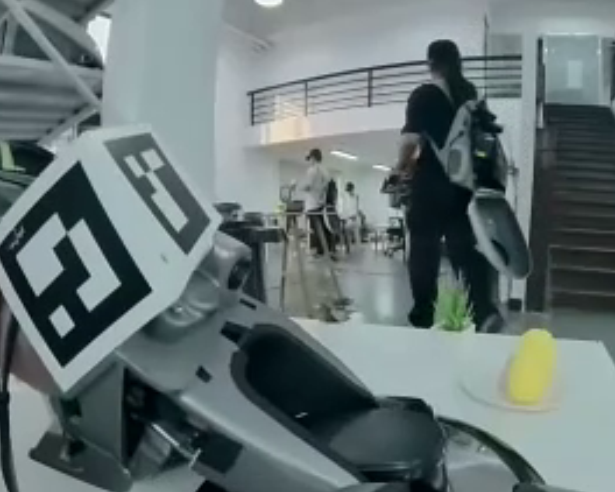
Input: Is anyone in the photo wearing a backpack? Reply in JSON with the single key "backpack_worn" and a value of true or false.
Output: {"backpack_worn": true}
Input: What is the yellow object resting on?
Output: A plate
Input: How far away does the point at <345, 17> sit from the point where this was shot? I need it in metres. Tell me briefly.
Output: Estimated at 6.88 meters.
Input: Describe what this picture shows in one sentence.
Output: A gray robotic gripper with a black-and-white marker cube is at a white table holding a yellow object on a plate and a small green plant, while people stand in a large indoor space with a balcony and stairs behind.
